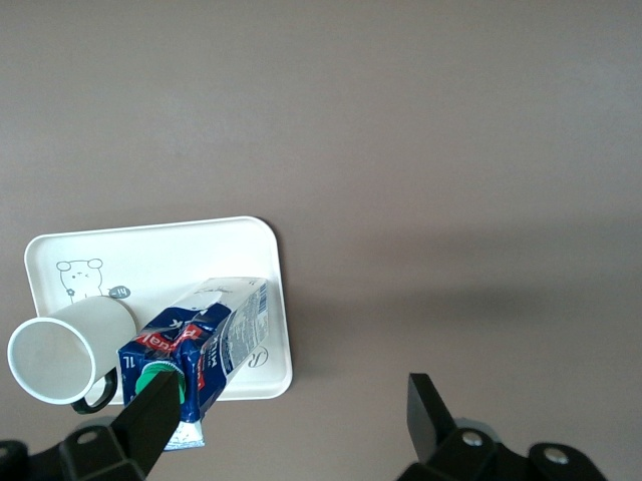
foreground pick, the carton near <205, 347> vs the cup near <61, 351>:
the carton
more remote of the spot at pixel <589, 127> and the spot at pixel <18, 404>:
the spot at pixel <18, 404>
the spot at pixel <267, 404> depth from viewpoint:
19 in
